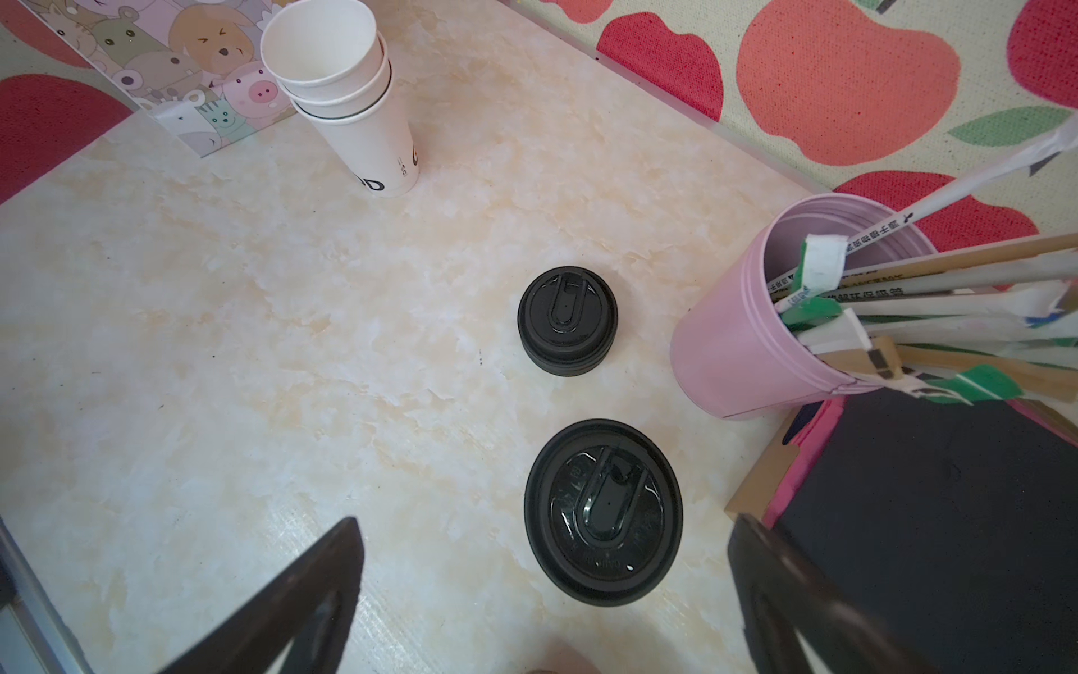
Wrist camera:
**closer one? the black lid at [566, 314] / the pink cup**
the pink cup

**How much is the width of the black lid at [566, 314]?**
8.6cm

